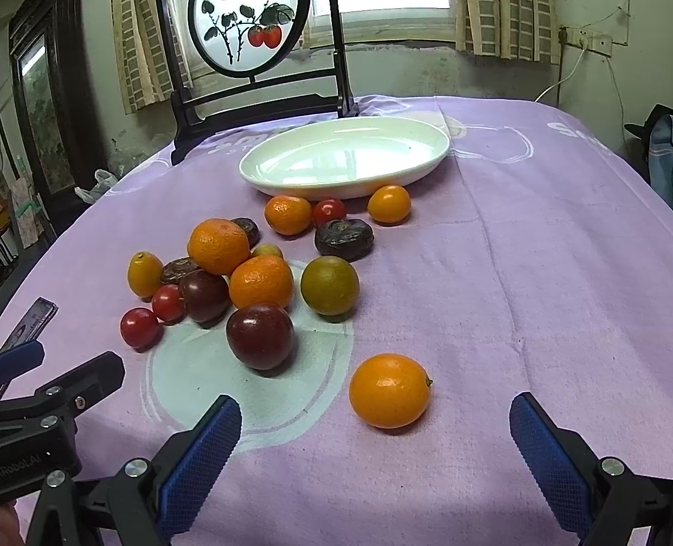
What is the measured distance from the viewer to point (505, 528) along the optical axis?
102mm

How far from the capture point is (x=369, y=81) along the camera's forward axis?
41.85 inches

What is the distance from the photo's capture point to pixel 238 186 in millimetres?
417

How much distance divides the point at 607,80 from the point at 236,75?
1.242 m

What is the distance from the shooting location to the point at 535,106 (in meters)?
0.534

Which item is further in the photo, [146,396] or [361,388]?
[146,396]

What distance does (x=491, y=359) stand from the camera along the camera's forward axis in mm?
174

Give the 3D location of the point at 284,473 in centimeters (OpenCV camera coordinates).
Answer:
(-2.9, 10.0, 14.5)

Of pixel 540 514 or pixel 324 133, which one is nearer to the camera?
pixel 540 514

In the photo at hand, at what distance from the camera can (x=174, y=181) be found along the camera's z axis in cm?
49.2

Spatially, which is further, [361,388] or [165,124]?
[165,124]

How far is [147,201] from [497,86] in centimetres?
113.0

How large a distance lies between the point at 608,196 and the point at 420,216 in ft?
0.776

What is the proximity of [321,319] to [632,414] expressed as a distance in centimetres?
20.9

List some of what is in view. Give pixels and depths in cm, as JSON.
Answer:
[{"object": "lone orange", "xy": [390, 390], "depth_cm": 14.1}]

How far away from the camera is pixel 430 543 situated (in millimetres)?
106

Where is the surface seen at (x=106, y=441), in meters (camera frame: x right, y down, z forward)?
(-0.165, 0.109, 0.170)

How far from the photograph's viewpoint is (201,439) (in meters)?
0.081
